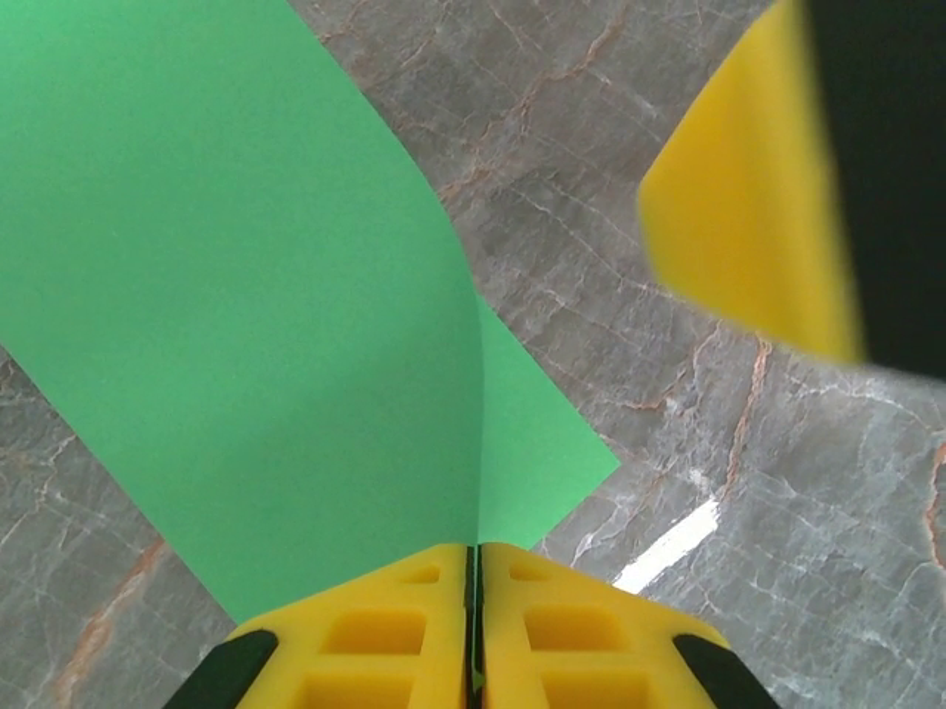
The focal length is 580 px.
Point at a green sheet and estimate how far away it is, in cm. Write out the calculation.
Pixel: (241, 303)
Edges: (72, 425), (412, 164)
Span in the image = √((412 − 72)² + (425 − 164)²) = 429 px
Actual span ≈ 10.6 cm
Depth = focal length × actual span / span in the image = 580 × 10.6 / 429 = 14.3 cm
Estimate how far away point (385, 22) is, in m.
0.159
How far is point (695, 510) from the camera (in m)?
0.155
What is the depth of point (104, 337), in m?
0.141
